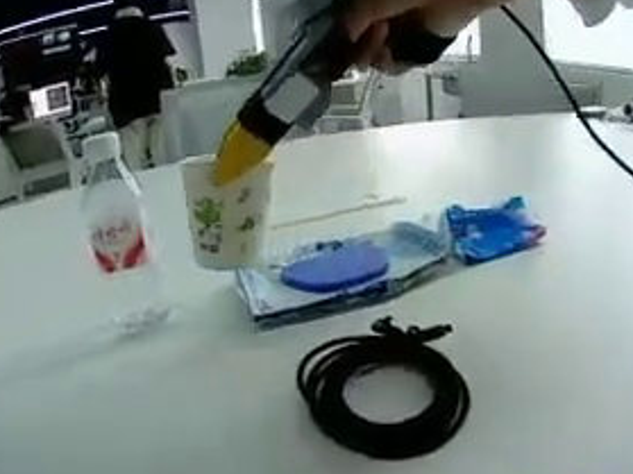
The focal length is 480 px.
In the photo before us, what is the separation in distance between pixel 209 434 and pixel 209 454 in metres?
0.019

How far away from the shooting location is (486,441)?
0.822 feet

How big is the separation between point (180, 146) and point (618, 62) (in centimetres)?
237.1

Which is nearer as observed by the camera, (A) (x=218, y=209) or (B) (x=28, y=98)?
(A) (x=218, y=209)

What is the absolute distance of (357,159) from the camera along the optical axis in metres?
0.950

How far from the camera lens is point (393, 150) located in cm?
99.9

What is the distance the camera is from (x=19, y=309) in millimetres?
474

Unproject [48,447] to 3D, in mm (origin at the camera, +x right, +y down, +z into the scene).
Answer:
(-186, 140, 269)

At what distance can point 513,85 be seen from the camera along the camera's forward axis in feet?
9.539

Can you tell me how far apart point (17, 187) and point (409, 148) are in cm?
260.4

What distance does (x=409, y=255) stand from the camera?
47.7cm

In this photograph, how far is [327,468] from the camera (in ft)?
0.807

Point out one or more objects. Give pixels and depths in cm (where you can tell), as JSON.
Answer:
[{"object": "coiled black cable", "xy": [382, 398]}, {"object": "smaller blue wrapper", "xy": [491, 227], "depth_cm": 52.4}, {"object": "water bottle", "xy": [110, 227]}, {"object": "flat blue packets", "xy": [352, 268], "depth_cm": 45.3}]

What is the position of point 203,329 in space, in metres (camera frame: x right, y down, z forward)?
(-0.098, 0.079, 0.401)

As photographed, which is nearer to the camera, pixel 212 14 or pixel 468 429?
pixel 468 429

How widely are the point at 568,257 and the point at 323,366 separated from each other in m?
0.313

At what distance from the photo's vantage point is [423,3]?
27.1 centimetres

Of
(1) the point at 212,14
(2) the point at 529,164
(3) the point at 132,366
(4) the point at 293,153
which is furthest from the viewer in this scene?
(1) the point at 212,14
